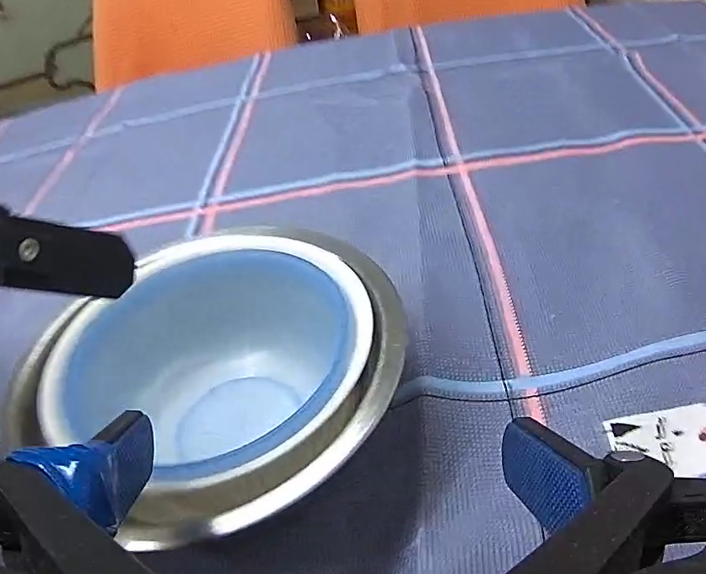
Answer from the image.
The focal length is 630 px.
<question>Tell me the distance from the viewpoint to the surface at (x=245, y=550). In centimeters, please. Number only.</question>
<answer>18.4</answer>
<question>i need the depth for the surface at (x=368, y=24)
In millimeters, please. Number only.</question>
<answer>921</answer>
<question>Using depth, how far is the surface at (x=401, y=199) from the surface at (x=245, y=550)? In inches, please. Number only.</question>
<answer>7.9</answer>
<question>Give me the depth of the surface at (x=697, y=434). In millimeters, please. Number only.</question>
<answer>183</answer>
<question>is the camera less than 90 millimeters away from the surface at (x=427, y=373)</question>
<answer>No.</answer>
